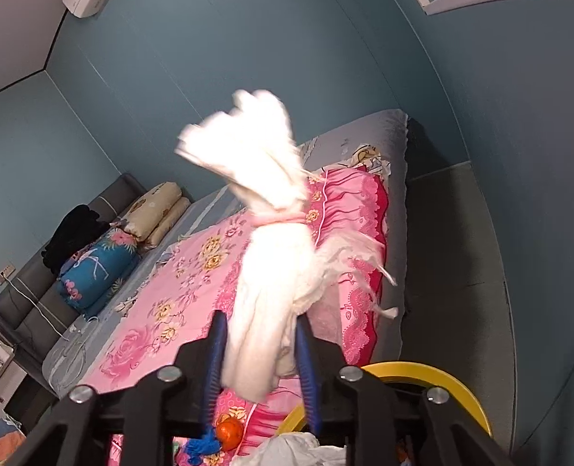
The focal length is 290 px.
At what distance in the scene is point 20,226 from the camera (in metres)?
1.660

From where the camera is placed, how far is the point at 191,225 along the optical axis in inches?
71.75

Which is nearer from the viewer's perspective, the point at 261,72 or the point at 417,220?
the point at 417,220

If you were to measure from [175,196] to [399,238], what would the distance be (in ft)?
6.447

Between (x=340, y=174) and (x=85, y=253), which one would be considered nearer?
(x=340, y=174)

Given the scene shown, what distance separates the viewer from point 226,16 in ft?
4.403

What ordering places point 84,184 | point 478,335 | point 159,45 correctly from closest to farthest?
point 478,335
point 159,45
point 84,184

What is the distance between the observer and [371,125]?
1318 millimetres

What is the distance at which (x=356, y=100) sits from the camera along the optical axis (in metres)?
1.476

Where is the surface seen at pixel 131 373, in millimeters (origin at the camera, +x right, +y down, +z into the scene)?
(-499, 460, 781)

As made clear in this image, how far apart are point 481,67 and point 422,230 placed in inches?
41.01

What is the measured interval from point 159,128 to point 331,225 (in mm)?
1883

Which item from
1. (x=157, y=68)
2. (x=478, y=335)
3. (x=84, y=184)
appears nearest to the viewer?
(x=478, y=335)

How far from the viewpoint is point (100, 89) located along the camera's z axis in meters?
1.943

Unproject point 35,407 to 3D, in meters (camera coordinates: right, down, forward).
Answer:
(-1.669, 1.178, 1.149)

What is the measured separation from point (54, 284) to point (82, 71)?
73.97 inches

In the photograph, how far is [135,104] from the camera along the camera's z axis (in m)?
1.958

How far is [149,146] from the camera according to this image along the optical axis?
220.4 centimetres

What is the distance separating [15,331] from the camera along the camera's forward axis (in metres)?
1.348

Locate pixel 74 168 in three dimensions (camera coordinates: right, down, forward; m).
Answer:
(-1.954, -0.625, 2.156)

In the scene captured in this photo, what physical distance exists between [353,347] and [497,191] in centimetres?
62.3

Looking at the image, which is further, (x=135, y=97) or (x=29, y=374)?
(x=135, y=97)

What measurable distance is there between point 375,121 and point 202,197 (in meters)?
1.585
